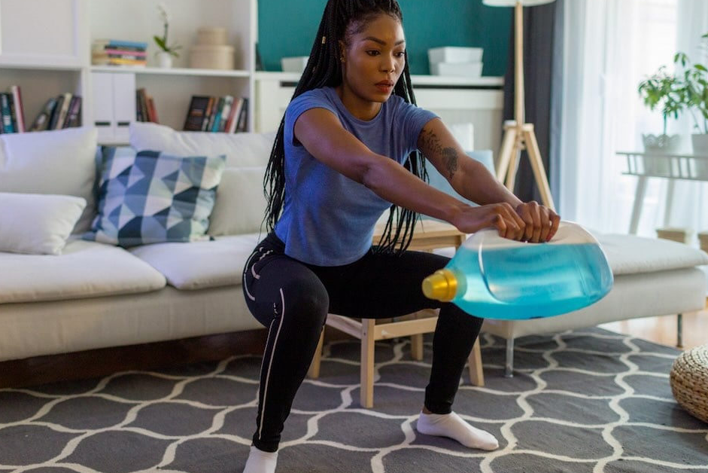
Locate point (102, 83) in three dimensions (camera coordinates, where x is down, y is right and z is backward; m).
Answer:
(-0.70, -1.15, -4.04)

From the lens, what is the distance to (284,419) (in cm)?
192

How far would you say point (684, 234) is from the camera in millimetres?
3969

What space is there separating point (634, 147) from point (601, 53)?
548 mm

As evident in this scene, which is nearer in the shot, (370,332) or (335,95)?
(335,95)

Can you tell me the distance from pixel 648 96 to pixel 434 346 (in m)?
2.33

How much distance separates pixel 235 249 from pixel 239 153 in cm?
68

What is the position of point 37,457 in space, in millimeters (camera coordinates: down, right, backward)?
(535, -767, -2151)

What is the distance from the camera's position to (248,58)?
4356 mm

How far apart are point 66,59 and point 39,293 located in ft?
5.58

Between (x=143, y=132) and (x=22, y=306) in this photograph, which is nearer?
(x=22, y=306)

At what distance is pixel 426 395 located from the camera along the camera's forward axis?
227 cm

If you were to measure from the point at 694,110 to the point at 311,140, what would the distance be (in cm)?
297

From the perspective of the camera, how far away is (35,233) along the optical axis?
9.39 ft

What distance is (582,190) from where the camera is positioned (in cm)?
481

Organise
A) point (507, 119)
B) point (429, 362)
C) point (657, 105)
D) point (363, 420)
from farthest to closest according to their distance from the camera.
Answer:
1. point (507, 119)
2. point (657, 105)
3. point (429, 362)
4. point (363, 420)

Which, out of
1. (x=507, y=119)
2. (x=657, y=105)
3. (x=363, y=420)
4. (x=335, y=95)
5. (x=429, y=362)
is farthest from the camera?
(x=507, y=119)

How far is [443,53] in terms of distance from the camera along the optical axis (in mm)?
4978

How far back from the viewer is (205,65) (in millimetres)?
4347

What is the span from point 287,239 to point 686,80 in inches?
102

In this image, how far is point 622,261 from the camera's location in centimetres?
302

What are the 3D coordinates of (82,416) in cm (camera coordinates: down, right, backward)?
(50, -75, -245)

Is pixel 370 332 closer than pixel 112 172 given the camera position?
Yes
